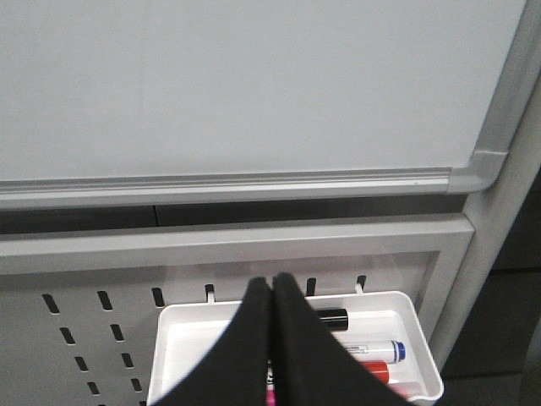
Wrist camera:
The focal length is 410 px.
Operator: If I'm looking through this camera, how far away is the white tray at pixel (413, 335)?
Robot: 321 millimeters
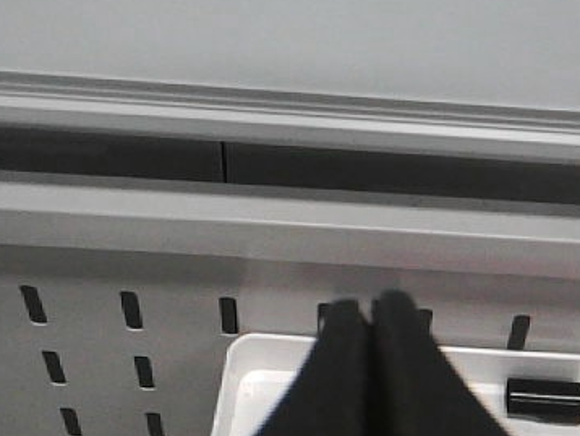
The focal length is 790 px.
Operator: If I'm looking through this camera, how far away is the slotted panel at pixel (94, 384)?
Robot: 396 millimeters
